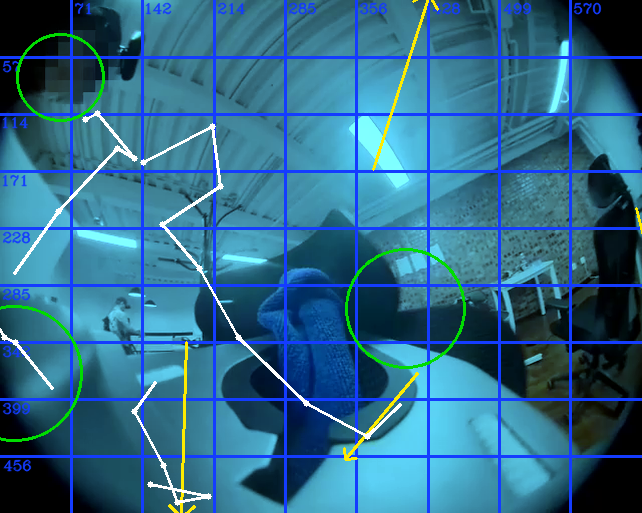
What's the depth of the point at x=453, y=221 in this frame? 1.97 metres
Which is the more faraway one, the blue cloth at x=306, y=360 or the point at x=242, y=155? the point at x=242, y=155
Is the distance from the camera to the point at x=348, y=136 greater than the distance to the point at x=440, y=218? no
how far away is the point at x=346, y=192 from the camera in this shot 2.22 metres
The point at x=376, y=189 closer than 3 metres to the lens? yes
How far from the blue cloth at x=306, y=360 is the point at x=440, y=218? 2.91 metres
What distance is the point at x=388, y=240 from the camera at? 2.65 metres
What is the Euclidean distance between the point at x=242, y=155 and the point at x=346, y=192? 1.55 metres
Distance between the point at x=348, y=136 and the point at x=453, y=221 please 2.06 metres
